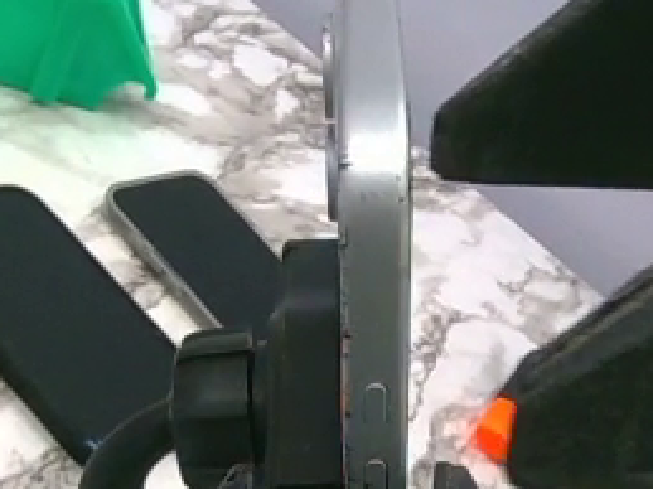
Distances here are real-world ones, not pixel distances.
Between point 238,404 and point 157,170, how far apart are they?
1.444 ft

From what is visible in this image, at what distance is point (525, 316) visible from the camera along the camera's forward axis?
2.134ft

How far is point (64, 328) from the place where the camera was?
1.424ft

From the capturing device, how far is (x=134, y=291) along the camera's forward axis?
0.489 meters

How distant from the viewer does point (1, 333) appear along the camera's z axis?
0.415 m

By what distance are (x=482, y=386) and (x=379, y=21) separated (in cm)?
46.2

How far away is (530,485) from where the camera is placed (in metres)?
0.103

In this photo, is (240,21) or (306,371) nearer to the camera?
(306,371)

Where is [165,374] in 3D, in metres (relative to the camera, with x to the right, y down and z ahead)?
(-0.071, 0.058, 0.440)

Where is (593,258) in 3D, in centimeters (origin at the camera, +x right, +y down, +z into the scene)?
(20.5, 1.1, 74.8)

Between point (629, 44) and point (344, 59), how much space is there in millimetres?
81

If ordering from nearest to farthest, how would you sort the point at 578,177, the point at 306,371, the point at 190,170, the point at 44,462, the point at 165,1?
the point at 306,371
the point at 578,177
the point at 44,462
the point at 190,170
the point at 165,1

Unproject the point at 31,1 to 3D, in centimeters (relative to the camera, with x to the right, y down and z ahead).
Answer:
(-14.8, -12.1, 52.8)

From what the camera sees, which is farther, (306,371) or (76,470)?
(76,470)

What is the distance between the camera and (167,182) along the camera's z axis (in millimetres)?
550

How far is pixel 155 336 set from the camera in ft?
1.493

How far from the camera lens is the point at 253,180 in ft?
2.007

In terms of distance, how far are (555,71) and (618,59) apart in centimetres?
1.2

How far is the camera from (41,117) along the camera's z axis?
558 millimetres

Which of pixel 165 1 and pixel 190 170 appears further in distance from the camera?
pixel 165 1

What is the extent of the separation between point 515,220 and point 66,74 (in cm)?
36.1

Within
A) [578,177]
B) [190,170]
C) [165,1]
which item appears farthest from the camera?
[165,1]
